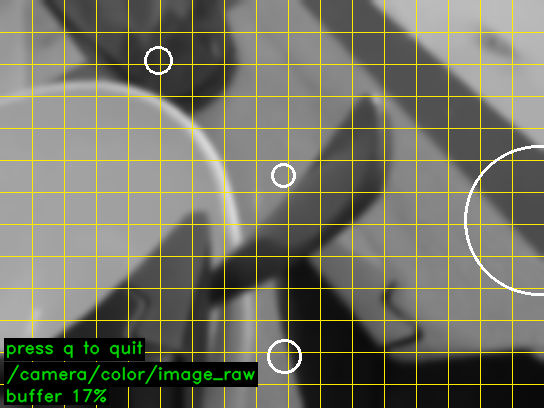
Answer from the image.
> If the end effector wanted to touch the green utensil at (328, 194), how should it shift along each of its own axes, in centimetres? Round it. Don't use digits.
one centimetre to the right; two centimetres up; three centimetres back
